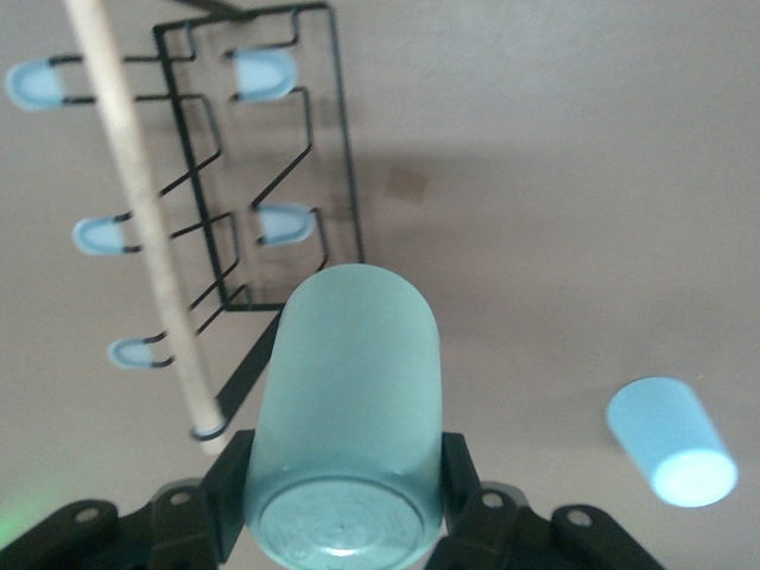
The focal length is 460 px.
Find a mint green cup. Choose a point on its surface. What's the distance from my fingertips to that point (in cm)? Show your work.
Where the fingertips would meet: pixel (352, 454), depth ≈ 16.4 cm
Mint green cup: pixel (344, 481), depth ≈ 11.7 cm
Ahead = object depth - fingertip depth = 11.7 - 16.4 = -4.7 cm
Right of the fingertips ≈ 0.1 cm
Down from the fingertips ≈ -1.0 cm
Total distance = √(ahead² + right² + down²) = √((-4.7)² + 0.1² + (-1.0)²) = 4.8 cm
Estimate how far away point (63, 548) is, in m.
0.092
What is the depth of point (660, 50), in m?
0.303
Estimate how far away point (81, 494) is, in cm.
55.2
